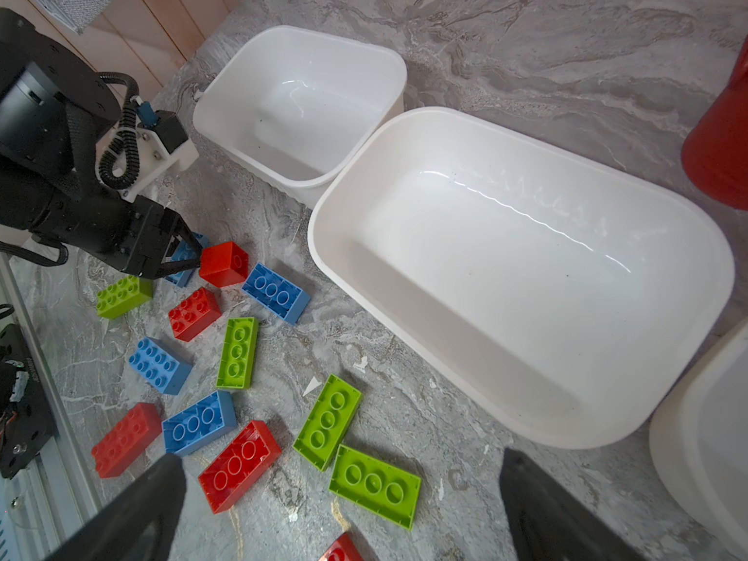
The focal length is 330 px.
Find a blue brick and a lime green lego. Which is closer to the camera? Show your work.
Blue brick: at (192, 428), depth ~ 30.1 cm
Lime green lego: at (367, 481), depth ~ 24.4 cm
Comparison: 24.4 < 30.1
Closer to the camera: lime green lego
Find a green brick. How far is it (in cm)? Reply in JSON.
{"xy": [319, 438], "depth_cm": 26.8}
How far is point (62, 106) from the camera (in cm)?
20.0
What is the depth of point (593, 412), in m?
0.198
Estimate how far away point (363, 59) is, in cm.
36.2
